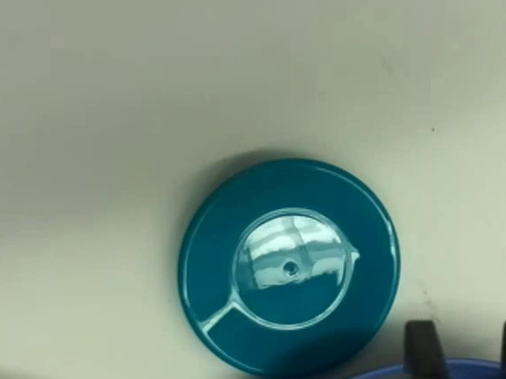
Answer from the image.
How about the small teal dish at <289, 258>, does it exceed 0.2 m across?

no

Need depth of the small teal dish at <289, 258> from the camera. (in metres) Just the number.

0.285

